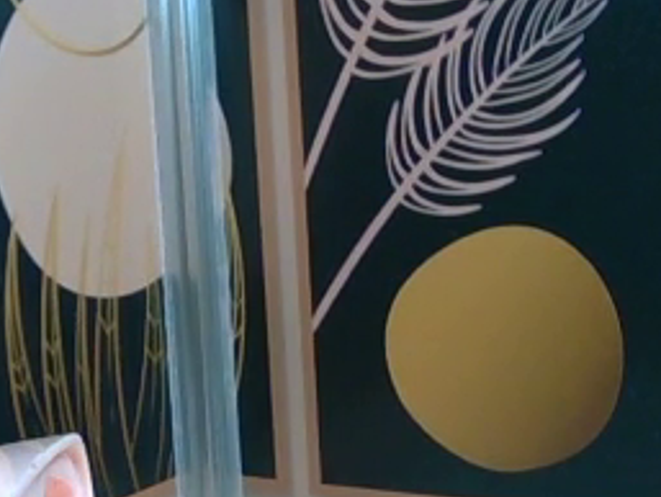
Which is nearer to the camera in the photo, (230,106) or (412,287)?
(412,287)

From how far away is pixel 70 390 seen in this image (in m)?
0.741

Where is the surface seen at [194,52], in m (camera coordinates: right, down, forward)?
(-0.112, -0.157, 0.841)

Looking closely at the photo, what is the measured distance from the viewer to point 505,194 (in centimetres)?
74.9

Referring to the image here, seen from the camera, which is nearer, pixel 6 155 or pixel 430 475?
pixel 6 155

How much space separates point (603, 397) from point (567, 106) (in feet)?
0.658

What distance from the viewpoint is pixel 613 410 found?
721mm

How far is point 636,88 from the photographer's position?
0.704 meters

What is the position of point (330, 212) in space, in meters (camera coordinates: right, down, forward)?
(-0.002, -0.027, 0.813)

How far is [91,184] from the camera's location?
2.528 feet

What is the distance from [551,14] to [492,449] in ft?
1.011

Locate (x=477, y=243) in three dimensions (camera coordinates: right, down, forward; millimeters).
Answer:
(104, -2, 760)

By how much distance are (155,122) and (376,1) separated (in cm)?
20.4

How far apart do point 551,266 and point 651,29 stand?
0.165m

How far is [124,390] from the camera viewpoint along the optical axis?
31.42 inches

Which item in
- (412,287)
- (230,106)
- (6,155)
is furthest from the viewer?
(230,106)

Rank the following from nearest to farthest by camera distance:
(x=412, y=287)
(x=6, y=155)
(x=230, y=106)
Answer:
(x=6, y=155), (x=412, y=287), (x=230, y=106)

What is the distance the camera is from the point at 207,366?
2.793 ft

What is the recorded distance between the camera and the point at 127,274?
0.808 meters

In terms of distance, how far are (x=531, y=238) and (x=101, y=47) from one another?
1.157ft

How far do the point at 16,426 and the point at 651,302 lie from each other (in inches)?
17.37

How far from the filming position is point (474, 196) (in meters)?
0.759
